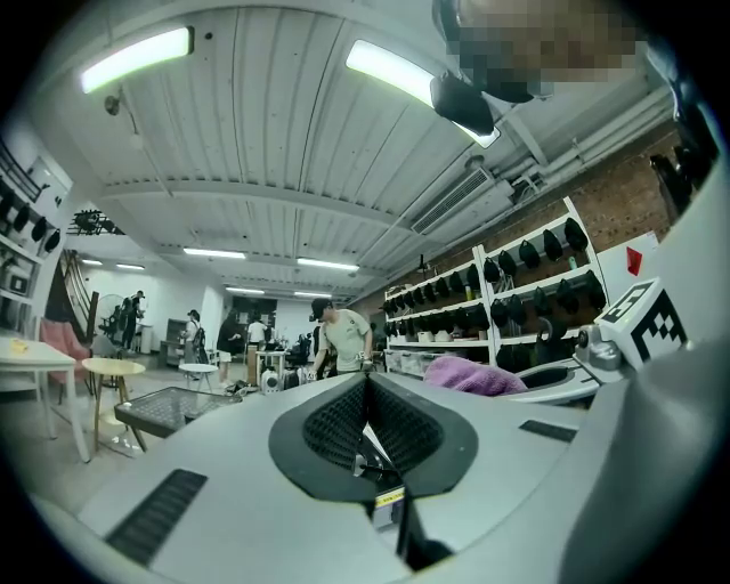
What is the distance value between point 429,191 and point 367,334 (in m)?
2.030

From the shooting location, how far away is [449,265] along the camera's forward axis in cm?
283.8

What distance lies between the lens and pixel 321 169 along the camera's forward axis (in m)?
1.762

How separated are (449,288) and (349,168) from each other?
1904 mm

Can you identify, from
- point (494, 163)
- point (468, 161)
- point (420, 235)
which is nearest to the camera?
point (468, 161)

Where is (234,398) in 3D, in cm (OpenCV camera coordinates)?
(-93.4, 79.5, 94.4)

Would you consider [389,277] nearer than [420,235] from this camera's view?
No

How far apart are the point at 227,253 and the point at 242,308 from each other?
2.540 metres

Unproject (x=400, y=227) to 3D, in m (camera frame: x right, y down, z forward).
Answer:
(0.573, -0.953, 2.571)

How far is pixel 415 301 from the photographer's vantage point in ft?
8.437

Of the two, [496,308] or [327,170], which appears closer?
[496,308]

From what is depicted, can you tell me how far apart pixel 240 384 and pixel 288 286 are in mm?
2940

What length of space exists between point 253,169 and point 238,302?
418.0 centimetres

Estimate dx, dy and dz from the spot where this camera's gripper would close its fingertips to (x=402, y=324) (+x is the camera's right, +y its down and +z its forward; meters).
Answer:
(0.616, 0.537, 2.657)

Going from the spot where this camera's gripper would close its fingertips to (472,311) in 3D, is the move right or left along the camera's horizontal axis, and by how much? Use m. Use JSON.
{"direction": "right", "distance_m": 1.141}

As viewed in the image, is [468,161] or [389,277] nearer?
[468,161]

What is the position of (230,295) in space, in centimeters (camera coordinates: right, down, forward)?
(-412.3, 22.9, 458.0)

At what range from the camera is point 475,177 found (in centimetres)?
153.0

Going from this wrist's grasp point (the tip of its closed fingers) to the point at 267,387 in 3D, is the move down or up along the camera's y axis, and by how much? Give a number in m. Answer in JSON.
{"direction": "down", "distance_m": 1.749}

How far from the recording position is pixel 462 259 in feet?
8.521

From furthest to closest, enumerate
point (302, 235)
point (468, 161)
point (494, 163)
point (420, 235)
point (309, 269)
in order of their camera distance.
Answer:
point (309, 269) > point (302, 235) > point (420, 235) > point (494, 163) > point (468, 161)

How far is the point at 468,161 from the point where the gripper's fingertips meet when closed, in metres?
1.877

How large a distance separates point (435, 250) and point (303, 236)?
250.2 centimetres

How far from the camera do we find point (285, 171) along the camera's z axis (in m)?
1.735

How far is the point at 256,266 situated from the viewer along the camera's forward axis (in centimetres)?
410.7

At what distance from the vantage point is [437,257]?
3127 millimetres

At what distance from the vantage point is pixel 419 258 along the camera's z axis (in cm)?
366.2
